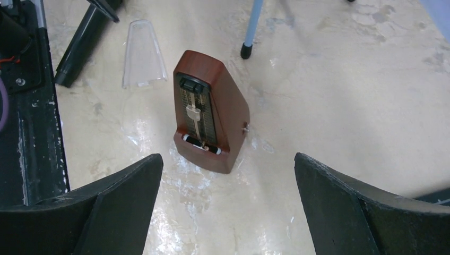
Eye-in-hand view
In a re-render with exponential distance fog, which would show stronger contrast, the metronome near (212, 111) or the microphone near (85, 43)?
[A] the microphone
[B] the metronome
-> [B]
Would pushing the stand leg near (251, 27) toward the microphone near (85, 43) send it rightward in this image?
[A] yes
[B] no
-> [B]
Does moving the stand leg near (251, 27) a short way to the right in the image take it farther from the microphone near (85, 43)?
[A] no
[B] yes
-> [B]
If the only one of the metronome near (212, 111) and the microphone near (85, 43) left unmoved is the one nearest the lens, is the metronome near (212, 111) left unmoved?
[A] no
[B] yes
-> [B]
